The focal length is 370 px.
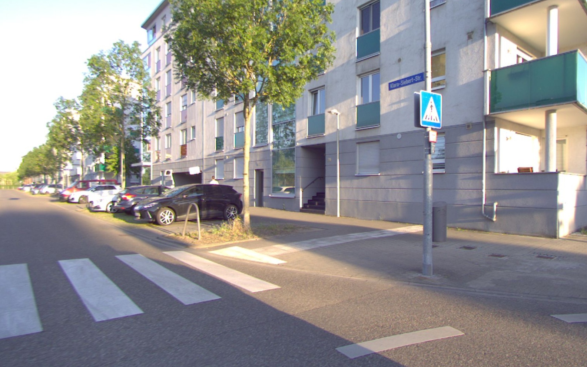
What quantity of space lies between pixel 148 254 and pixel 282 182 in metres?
13.6

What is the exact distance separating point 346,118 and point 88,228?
10.9 m

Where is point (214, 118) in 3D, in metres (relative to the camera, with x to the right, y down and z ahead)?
(-5.63, -4.43, 26.44)

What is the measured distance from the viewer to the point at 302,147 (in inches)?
738

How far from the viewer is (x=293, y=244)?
9.03 metres

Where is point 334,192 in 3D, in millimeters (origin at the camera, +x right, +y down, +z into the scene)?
(1877, 396, 16799)

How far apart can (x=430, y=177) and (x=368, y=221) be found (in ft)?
8.97

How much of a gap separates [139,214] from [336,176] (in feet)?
27.5

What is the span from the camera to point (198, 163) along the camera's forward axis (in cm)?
2860

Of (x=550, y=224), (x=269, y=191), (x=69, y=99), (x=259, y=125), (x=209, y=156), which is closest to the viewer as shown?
(x=550, y=224)

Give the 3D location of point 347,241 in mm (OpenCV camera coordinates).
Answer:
(1386, 1436, 9472)

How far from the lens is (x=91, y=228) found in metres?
12.9

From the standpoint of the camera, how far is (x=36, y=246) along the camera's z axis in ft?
29.3

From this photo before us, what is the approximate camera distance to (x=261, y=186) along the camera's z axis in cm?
2239

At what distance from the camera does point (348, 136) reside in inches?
634

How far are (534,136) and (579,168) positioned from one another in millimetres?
1746

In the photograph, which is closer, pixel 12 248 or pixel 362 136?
pixel 12 248

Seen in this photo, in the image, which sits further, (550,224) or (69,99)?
(69,99)

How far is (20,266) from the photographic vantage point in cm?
667

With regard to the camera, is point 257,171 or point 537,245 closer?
point 537,245

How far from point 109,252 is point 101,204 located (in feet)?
42.2

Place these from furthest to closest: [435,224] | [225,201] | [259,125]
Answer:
[259,125] → [225,201] → [435,224]

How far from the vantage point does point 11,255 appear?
24.9 feet
